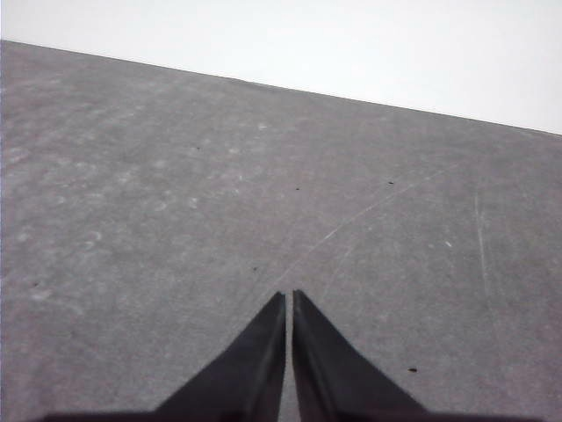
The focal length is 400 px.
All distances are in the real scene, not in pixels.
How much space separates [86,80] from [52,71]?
0.065 meters

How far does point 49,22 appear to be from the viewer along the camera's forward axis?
70.0 cm

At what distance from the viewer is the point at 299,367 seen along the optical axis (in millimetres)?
102

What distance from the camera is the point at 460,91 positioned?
0.661 meters

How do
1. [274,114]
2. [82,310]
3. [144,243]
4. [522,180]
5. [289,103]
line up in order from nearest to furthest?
1. [82,310]
2. [144,243]
3. [522,180]
4. [274,114]
5. [289,103]

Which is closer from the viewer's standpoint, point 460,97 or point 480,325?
point 480,325

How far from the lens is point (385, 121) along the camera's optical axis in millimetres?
620

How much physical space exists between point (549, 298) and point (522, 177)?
0.238 m

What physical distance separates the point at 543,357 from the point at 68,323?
305 mm

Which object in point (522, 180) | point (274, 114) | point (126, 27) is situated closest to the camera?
point (522, 180)

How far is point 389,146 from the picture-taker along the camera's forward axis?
539 mm

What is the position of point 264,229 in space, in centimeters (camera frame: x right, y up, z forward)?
(-2.1, -1.7, 34.7)

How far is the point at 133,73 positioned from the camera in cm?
65.9

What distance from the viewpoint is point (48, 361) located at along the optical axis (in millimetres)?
219

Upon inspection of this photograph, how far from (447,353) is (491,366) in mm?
28

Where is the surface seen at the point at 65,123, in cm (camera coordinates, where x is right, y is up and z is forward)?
(-26.1, 10.1, 46.8)

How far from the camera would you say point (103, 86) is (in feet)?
1.929

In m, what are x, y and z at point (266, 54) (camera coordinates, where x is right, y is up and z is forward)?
(-0.037, 0.264, 0.676)

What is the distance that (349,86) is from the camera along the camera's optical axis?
685 millimetres

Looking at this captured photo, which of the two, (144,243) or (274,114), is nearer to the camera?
(144,243)

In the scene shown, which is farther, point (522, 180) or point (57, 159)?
point (522, 180)

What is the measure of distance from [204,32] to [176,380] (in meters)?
0.604

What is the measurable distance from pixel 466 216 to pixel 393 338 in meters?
0.199
